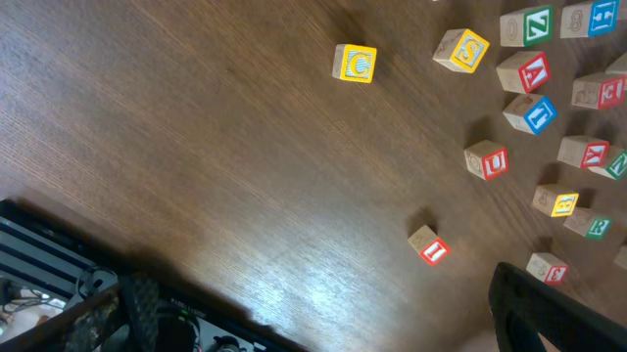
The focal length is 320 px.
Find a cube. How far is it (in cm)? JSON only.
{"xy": [486, 154], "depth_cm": 34.0}
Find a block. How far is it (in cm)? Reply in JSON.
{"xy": [462, 48], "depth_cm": 29.0}
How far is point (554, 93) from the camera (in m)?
0.361
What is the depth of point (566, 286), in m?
0.495
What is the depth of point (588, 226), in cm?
41.2
